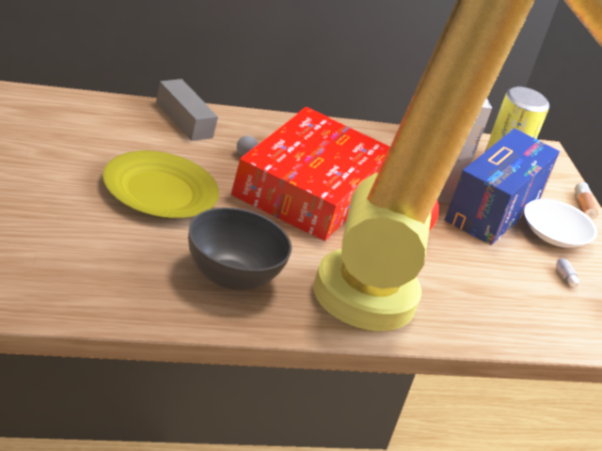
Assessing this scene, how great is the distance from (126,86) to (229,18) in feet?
0.664

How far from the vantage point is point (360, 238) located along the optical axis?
1600 millimetres

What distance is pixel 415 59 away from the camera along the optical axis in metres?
2.275

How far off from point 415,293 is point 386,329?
2.47 inches

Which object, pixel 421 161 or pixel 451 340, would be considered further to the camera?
pixel 451 340

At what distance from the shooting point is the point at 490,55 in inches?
58.10

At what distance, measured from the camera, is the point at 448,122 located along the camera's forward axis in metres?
1.522

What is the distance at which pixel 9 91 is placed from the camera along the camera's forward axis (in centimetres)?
191.4

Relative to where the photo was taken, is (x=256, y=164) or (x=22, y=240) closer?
(x=22, y=240)

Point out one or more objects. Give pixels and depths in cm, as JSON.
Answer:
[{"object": "block", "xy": [186, 110], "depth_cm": 192.0}, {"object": "box", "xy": [500, 186], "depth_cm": 185.2}]

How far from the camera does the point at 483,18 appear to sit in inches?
57.12

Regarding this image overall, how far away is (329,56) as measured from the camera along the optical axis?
7.345 ft

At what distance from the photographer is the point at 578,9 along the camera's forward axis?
1.438 metres

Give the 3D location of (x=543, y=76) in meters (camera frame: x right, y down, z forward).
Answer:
(0.576, -0.355, 3.237)

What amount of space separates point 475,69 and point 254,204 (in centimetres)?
44.5

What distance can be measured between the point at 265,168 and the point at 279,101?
494 mm

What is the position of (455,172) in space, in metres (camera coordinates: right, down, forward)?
(0.219, -0.075, 1.922)

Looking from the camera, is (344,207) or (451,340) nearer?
(451,340)
